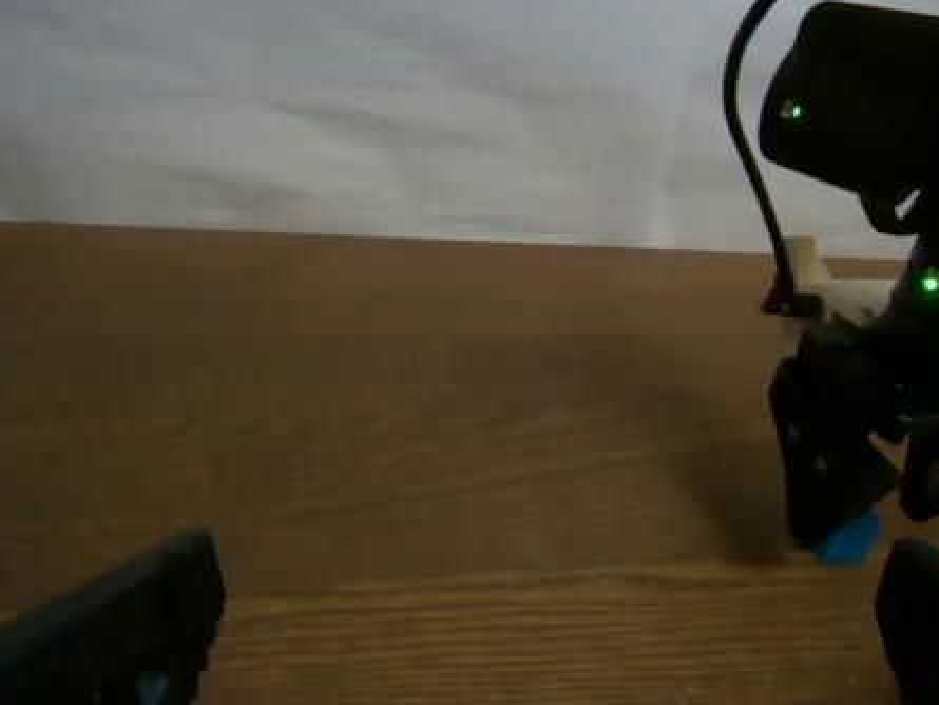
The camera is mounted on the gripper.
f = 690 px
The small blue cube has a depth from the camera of 34 centimeters.
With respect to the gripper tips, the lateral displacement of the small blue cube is 14 centimeters to the right.
